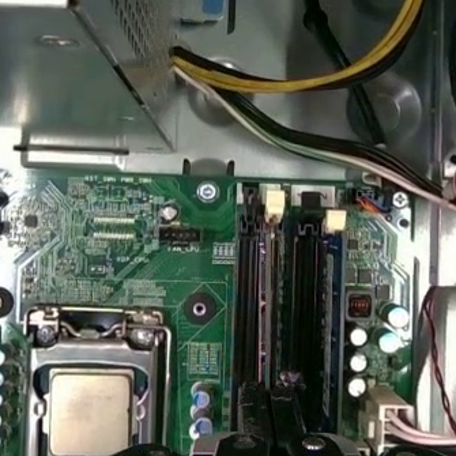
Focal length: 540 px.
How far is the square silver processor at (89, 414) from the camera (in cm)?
19.5
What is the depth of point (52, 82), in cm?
9.9
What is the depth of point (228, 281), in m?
0.202
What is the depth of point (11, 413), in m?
0.192
